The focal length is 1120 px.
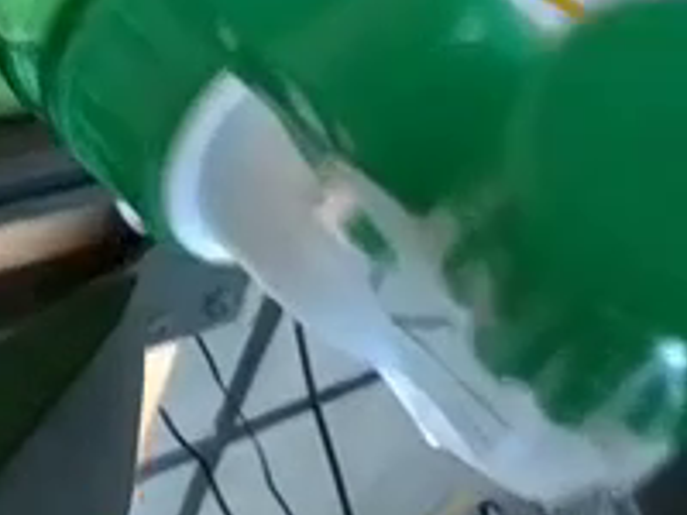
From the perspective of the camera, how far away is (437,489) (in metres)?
3.71

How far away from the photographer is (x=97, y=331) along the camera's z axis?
91 mm

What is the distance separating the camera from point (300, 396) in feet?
8.43

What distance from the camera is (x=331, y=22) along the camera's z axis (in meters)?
0.07

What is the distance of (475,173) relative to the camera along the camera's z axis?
0.07 meters

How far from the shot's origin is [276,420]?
256.8 centimetres

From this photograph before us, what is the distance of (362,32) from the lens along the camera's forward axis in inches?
2.76

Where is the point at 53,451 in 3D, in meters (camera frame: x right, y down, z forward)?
(-0.020, 0.013, 0.078)

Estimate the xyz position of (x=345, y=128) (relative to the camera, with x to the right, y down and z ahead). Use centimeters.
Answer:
(0.0, -0.8, 7.1)

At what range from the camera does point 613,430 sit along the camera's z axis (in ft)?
0.22

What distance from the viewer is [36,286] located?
0.28 metres

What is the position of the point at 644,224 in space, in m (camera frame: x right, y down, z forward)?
(0.016, -0.002, 0.061)
